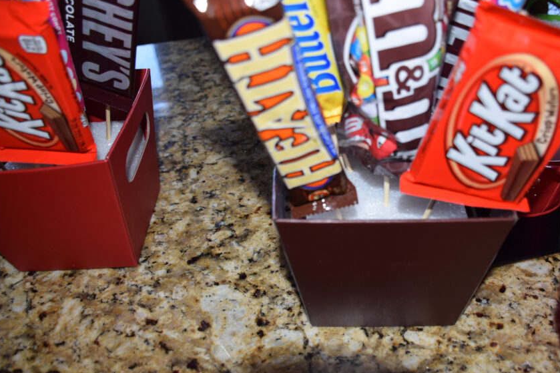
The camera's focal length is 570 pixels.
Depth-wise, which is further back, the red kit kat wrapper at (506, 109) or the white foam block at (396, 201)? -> The white foam block.
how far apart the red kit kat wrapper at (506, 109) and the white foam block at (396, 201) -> 10.4 cm.
